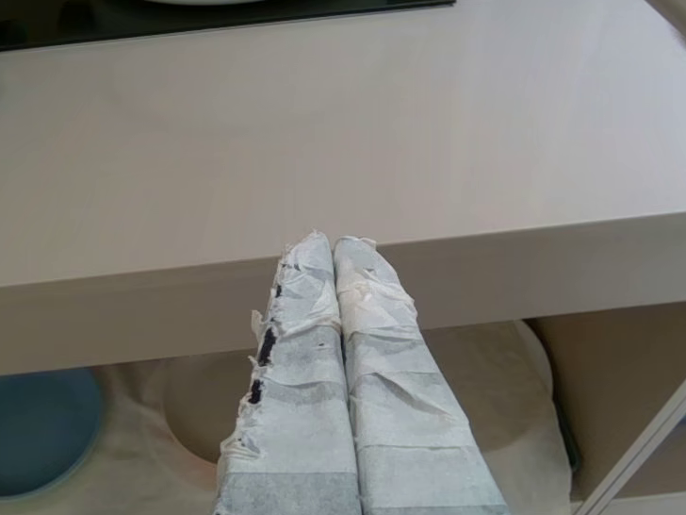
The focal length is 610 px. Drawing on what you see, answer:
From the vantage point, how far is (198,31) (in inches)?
20.28

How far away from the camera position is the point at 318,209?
36.5cm

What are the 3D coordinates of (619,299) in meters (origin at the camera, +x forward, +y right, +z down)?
(0.432, 0.186, 0.029)

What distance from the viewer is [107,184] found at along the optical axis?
14.89 inches

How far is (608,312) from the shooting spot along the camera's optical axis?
65.2cm

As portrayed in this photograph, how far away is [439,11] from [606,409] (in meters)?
0.444

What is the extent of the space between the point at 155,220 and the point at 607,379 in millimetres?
523

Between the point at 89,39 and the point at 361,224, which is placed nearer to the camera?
the point at 361,224

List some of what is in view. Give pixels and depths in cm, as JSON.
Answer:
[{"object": "desk", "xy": [281, 136], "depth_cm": 41.4}]

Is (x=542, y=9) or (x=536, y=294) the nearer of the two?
(x=536, y=294)

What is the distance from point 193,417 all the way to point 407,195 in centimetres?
46.0

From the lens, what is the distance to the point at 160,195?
0.372 m

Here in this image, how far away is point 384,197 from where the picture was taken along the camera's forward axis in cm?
37.3

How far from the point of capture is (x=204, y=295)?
352 millimetres

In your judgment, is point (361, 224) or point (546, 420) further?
point (546, 420)

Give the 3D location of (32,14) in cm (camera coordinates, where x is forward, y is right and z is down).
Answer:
(53.2, -27.8, -21.8)

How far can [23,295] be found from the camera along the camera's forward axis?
32.7 cm

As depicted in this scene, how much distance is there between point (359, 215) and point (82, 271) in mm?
161
